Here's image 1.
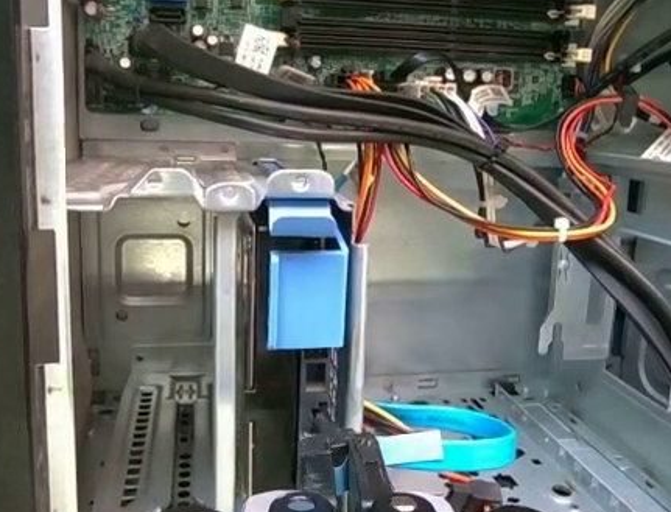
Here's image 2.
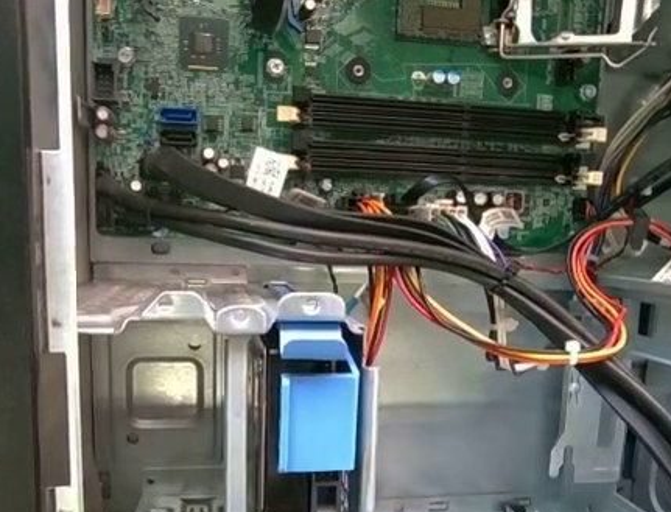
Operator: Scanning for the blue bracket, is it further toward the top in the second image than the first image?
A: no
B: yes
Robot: A: no
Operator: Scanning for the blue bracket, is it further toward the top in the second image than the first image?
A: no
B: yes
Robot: A: no
